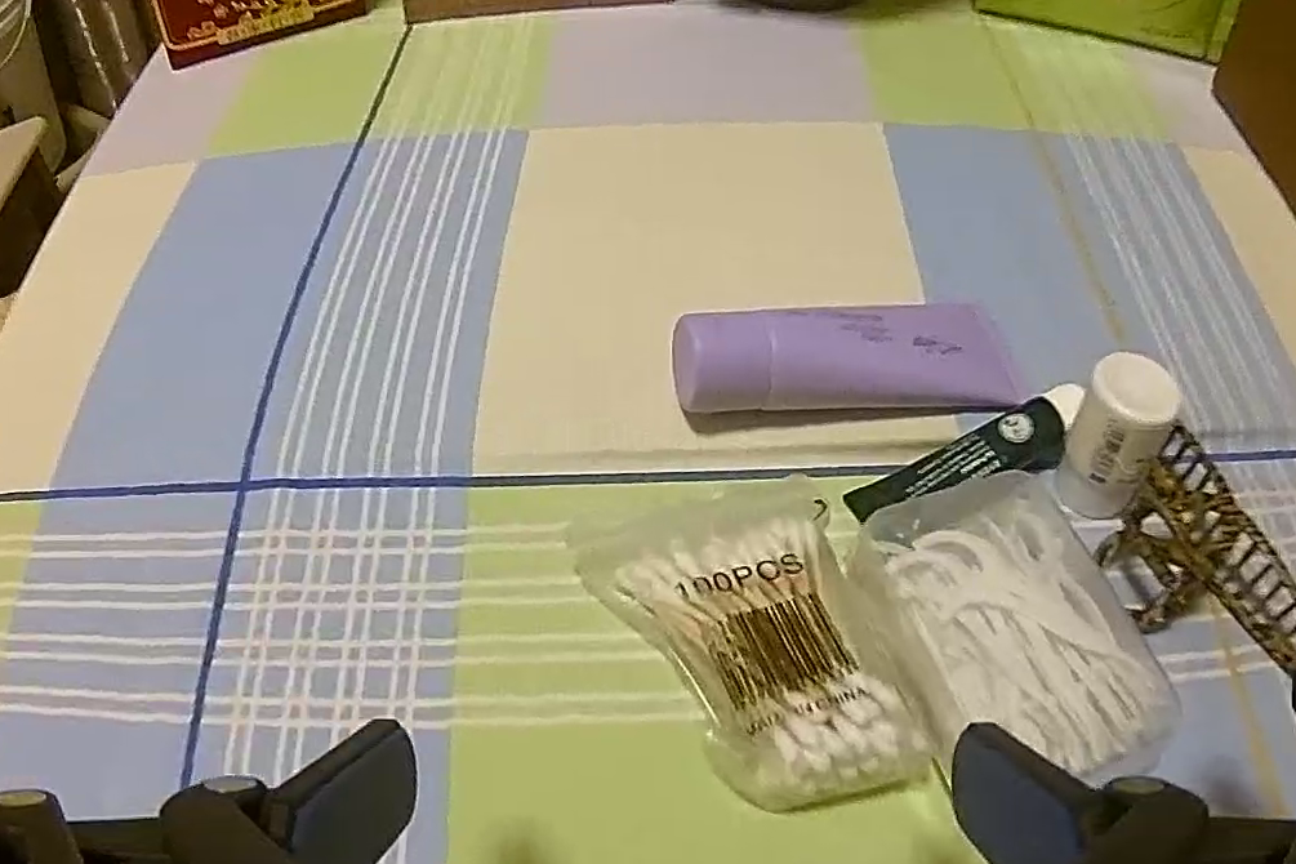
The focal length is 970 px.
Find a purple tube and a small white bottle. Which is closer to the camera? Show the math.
Purple tube: at (894, 352), depth ≈ 27.8 cm
Small white bottle: at (1130, 410), depth ≈ 24.0 cm
Depths: 24.0 < 27.8
Answer: small white bottle
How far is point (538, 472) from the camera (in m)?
0.28
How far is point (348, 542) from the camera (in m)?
0.26
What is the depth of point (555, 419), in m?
0.29
